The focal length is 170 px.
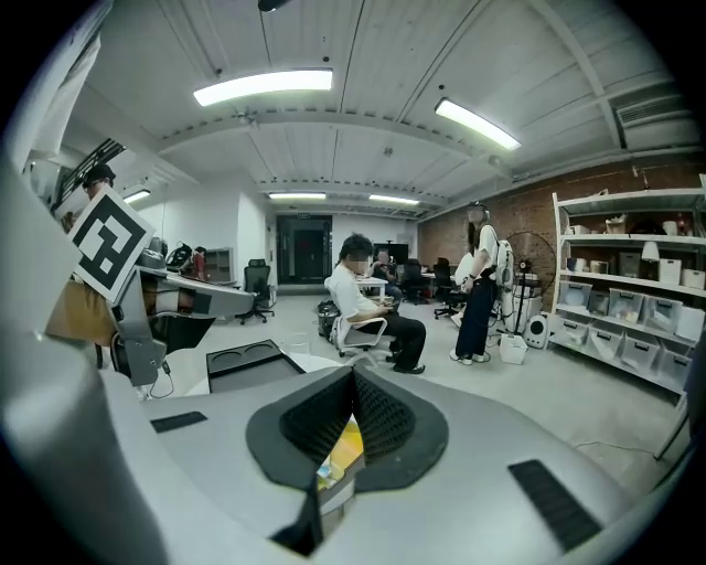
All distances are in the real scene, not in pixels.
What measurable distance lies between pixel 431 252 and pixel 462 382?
4288 mm

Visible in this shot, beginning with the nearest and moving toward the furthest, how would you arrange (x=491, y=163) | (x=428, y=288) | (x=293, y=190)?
1. (x=491, y=163)
2. (x=293, y=190)
3. (x=428, y=288)

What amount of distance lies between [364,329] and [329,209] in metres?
4.226

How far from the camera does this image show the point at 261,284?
9.780ft

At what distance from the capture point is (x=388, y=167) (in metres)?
3.004

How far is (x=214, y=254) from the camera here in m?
2.572

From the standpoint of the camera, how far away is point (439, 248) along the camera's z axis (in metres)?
4.598

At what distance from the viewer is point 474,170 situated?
8.853 ft

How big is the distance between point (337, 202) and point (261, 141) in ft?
8.522

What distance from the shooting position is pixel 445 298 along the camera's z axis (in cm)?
308.0

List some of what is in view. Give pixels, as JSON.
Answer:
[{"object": "yellow box", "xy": [344, 447]}]

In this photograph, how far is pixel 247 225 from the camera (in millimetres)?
3043

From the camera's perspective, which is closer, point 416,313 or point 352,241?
point 352,241

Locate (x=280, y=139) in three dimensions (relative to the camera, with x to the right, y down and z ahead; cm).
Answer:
(-116.4, -219.2, 202.4)

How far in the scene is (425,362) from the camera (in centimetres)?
167.2

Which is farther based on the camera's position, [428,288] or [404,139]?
[428,288]

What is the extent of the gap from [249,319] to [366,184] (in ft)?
12.832

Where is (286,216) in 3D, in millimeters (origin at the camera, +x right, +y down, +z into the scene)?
(-2085, -1918, 4652)
